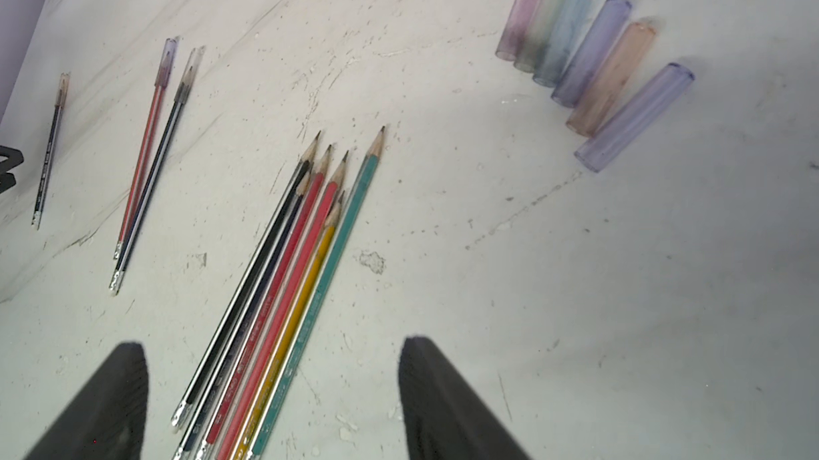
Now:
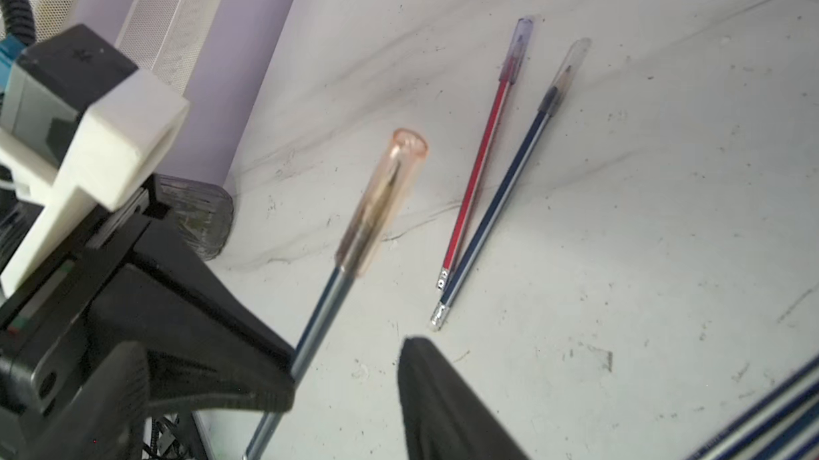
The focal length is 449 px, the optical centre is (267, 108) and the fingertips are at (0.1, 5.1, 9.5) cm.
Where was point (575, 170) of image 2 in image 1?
[193, 137]
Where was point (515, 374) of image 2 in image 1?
[158, 299]
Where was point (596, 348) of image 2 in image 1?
[199, 254]
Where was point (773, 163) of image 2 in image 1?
[271, 101]
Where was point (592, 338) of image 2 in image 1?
[197, 248]
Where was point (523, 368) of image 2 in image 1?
[163, 292]
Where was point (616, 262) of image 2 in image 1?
[210, 191]
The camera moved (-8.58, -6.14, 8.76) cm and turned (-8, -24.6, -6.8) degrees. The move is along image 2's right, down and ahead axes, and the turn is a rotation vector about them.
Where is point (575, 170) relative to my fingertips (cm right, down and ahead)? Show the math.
In image 1: (193, 137)
Lens distortion: small
Without the rotation = (193, 137) rotated by (8, 24.6, 6.8) degrees = (390, 76)
Parallax in x = 390 - 575 = -185 px
Pixels from centre = 390 - 267 = 123 px
Depth = (focal length * move right - pixels from centre * move ahead) / parallax = (449 * (-8.58) - 123 * 8.76) / (-185) = (-3852.42 - 1077.48) / (-185) = -4929.9 / (-185) = 26.6 cm
Right of the camera ~ 18.3 cm
Down from the camera ~ 3.5 cm
Offset = (right, down, depth) - fingertips = (18.3, 3.5, 26.6) - (0.1, 5.1, 9.5) = (18.2, -1.6, 17.1) cm
Would the fingertips close on that exact spot? no
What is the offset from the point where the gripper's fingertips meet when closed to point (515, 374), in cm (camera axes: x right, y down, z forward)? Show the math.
In image 1: (158, 299)
Lens distortion: small
Without the rotation = (158, 299) rotated by (8, 24.6, 6.8) degrees = (337, 223)
Parallax in x = 337 - 515 = -178 px
Pixels from centre = 337 - 267 = 70 px
Depth = (focal length * move right - pixels from centre * move ahead) / parallax = (449 * (-8.58) - 70 * 8.76) / (-178) = (-3852.42 - 613.2) / (-178) = -4465.62 / (-178) = 25.1 cm
Right of the camera ~ 13.9 cm
Down from the camera ~ 13.9 cm
Offset = (right, down, depth) - fingertips = (13.9, 13.9, 25.1) - (0.1, 5.1, 9.5) = (13.8, 8.8, 15.6) cm
Would the fingertips close on that exact spot? no
